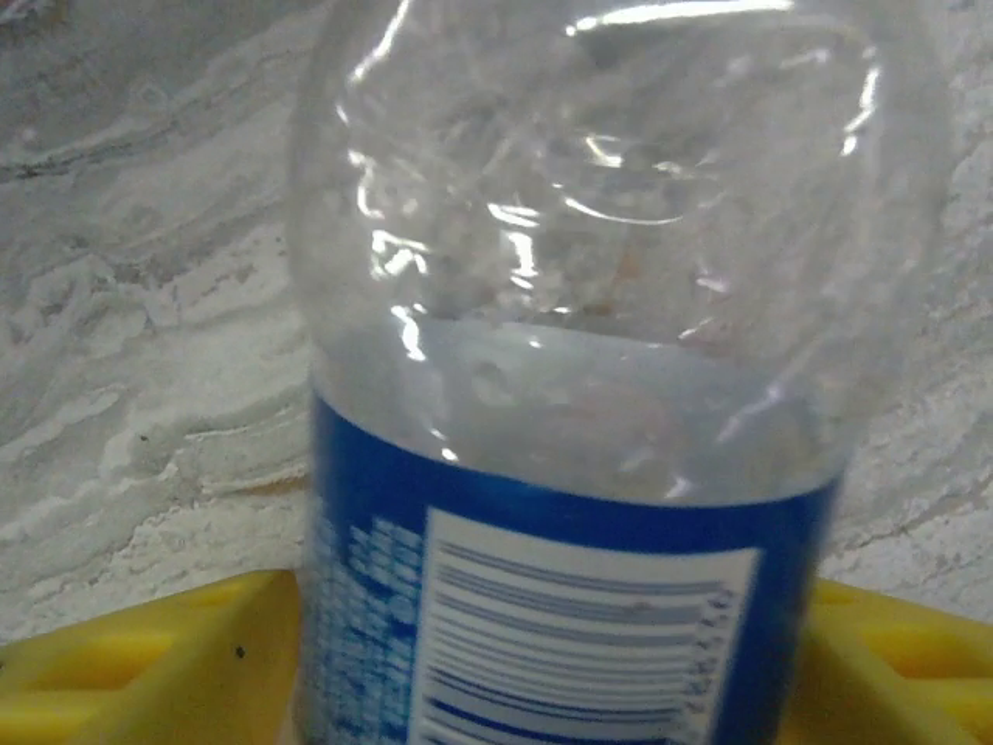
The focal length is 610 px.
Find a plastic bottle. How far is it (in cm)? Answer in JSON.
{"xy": [612, 244], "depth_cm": 9.4}
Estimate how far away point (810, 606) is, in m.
0.076
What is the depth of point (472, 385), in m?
0.096
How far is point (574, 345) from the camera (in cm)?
9.7
